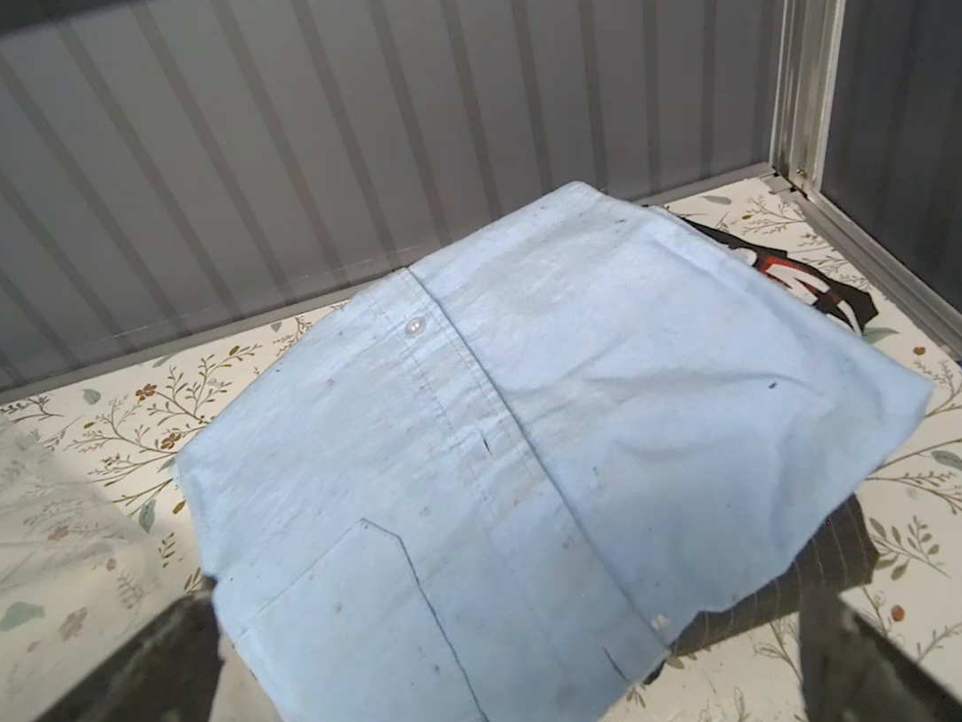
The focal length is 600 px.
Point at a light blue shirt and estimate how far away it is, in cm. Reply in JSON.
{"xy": [517, 447], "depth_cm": 25.0}
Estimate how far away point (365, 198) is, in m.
0.563
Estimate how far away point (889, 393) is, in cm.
21.9
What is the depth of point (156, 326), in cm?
59.1
